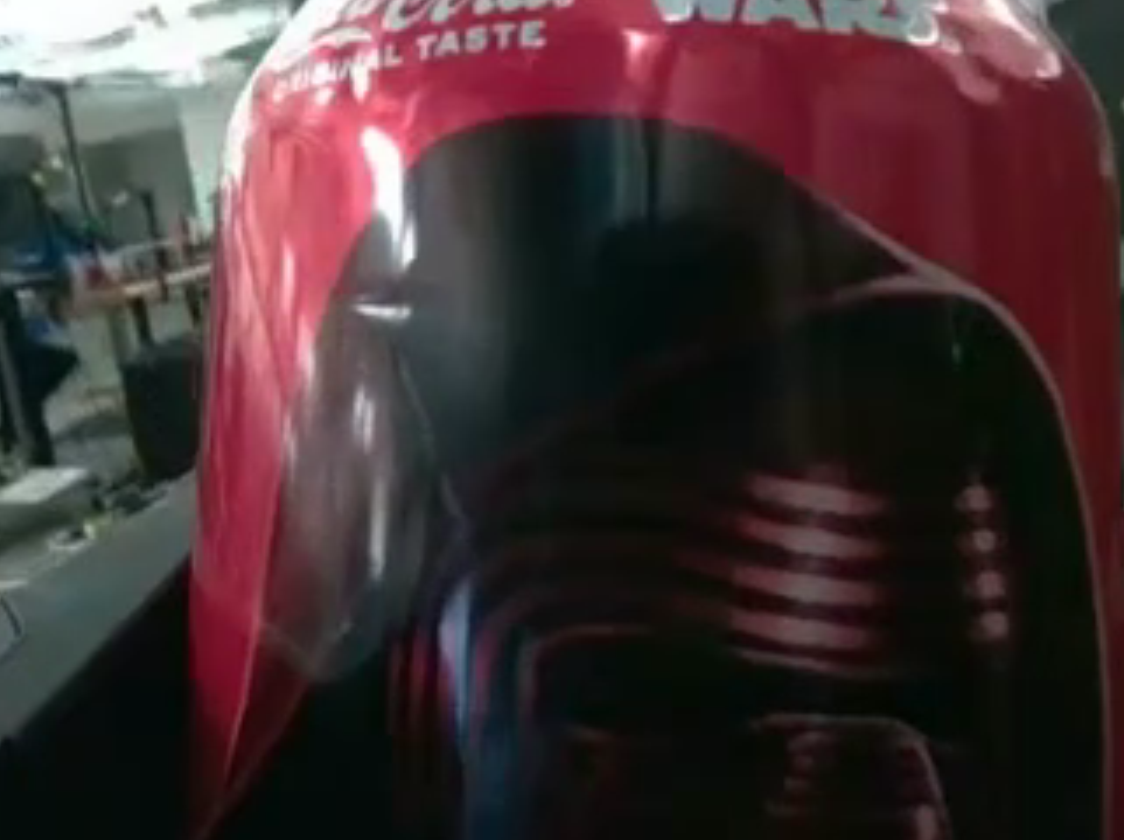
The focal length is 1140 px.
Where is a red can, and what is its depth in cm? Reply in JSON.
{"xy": [663, 582], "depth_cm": 6.0}
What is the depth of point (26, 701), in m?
0.067
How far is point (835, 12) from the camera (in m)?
0.067
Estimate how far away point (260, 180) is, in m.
0.072
